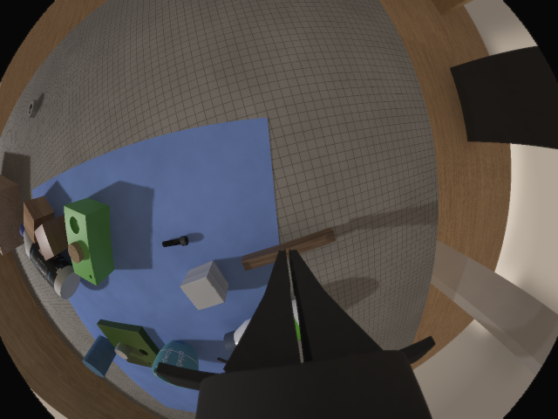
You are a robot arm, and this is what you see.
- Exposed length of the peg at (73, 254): 0.8 cm
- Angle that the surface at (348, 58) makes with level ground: 0°
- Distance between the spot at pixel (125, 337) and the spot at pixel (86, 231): 19.0 cm
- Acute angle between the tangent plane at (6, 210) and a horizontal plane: 90°
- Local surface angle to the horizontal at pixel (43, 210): 90°
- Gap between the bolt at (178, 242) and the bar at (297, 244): 5.2 cm
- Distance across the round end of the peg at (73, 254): 2.1 cm
